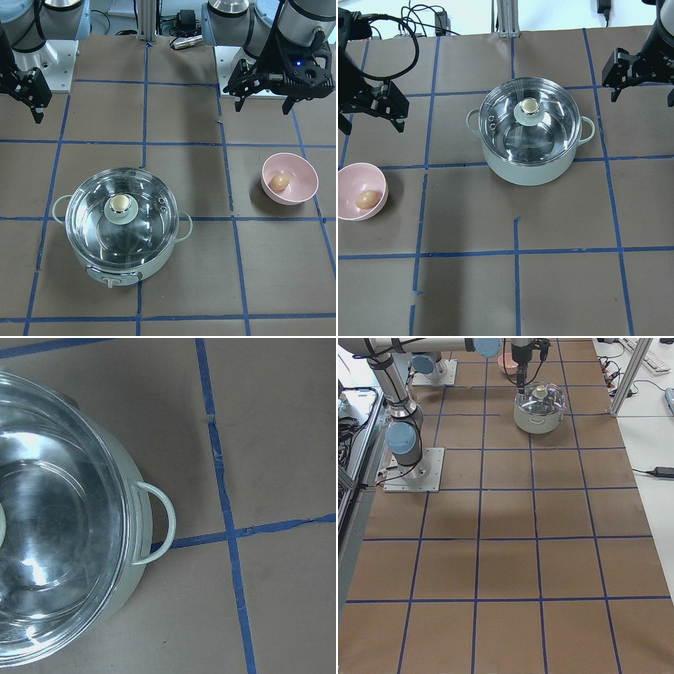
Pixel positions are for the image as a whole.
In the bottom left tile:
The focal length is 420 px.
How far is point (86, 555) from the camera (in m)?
0.378
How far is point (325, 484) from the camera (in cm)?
46.5
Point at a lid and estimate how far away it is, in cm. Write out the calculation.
Pixel: (44, 520)
Opposite edges: (17, 377), (17, 663)
Size in pixels = 663 - 377 = 286 px
Actual size ≈ 23.6 cm
Distance from the camera = focal length × actual size / size in pixels = 420 × 23.6 / 286 = 34.7 cm
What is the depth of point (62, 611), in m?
0.377
